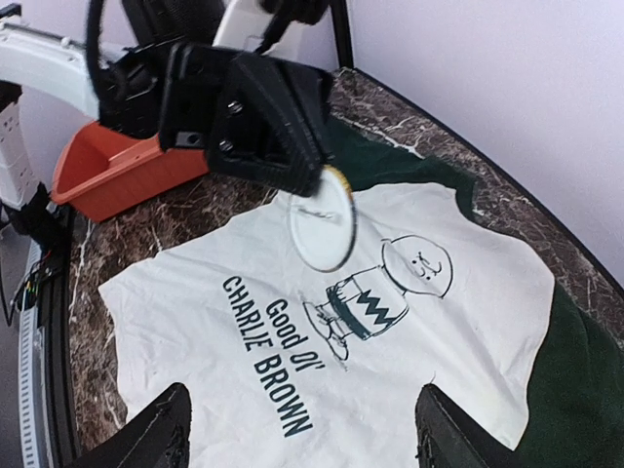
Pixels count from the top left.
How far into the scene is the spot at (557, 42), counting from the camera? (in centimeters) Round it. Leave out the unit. 28
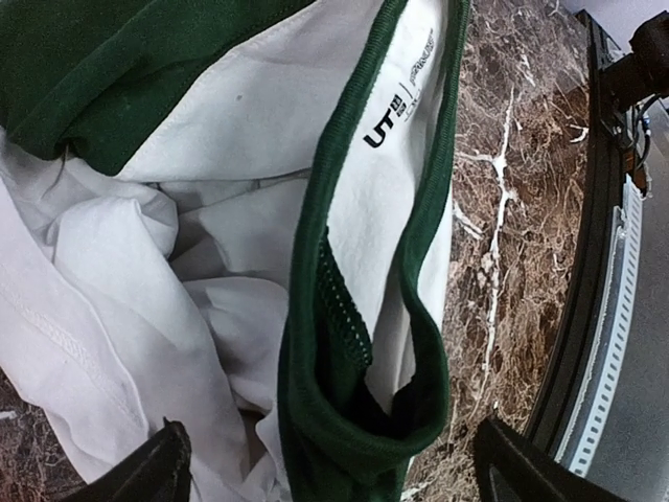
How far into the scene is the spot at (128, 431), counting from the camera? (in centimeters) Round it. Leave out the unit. 10
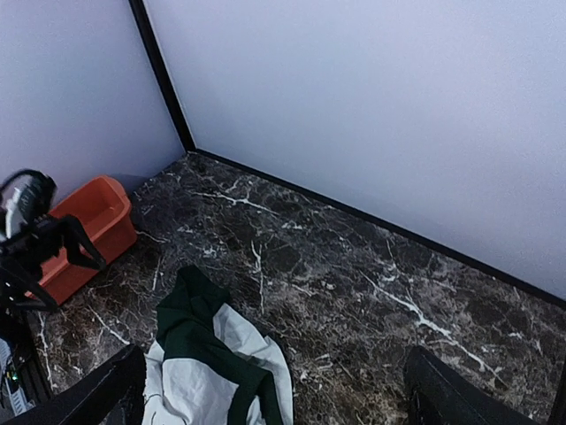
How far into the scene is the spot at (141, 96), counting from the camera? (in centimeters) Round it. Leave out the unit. 81
